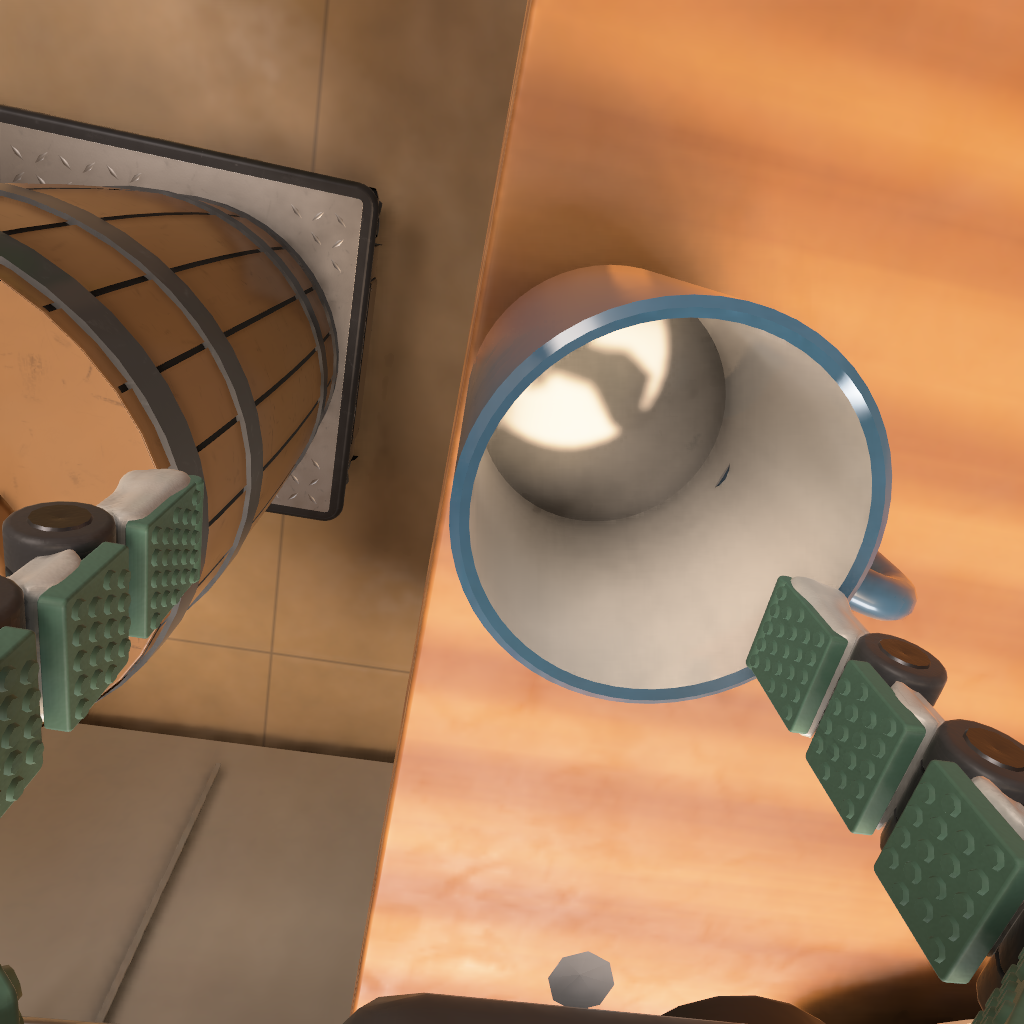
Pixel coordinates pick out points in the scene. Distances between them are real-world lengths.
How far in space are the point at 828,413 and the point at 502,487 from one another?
10.2 centimetres

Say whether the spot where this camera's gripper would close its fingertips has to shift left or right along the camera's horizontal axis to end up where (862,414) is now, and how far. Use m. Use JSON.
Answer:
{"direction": "right", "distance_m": 0.071}

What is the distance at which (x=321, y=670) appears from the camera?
1.387 metres

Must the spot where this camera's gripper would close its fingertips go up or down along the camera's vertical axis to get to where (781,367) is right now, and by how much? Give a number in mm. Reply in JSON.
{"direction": "up", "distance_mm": 47}

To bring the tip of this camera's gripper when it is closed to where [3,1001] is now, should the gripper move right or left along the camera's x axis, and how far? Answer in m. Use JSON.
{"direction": "left", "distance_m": 0.033}

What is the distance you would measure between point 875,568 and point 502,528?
9.9cm

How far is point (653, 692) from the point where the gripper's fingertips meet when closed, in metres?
0.047

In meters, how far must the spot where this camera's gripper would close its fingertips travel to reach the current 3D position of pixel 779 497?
0.085

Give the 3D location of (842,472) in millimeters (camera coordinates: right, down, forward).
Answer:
(72, -9, 158)

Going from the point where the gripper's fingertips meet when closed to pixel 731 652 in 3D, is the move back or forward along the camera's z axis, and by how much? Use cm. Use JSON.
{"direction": "forward", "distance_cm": 1.9}

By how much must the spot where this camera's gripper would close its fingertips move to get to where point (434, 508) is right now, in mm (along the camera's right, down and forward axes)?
(-131, -19, 1115)

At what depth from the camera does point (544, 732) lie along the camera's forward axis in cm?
28.7

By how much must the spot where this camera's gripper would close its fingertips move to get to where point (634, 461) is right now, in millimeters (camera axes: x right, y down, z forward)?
(44, -29, 88)

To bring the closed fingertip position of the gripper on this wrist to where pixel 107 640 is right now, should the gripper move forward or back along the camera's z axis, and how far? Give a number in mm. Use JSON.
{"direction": "back", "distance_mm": 40}

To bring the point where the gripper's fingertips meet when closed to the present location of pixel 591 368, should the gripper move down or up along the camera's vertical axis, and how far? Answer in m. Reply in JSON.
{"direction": "up", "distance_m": 0.057}

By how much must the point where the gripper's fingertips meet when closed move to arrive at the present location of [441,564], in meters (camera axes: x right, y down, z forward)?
(-0.021, 0.006, 0.106)

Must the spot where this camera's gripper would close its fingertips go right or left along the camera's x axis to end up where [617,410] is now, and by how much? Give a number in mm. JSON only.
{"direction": "right", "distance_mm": 37}

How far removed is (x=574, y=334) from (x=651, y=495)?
0.119 metres

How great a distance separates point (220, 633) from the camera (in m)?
1.346

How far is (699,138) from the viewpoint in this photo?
0.205 metres
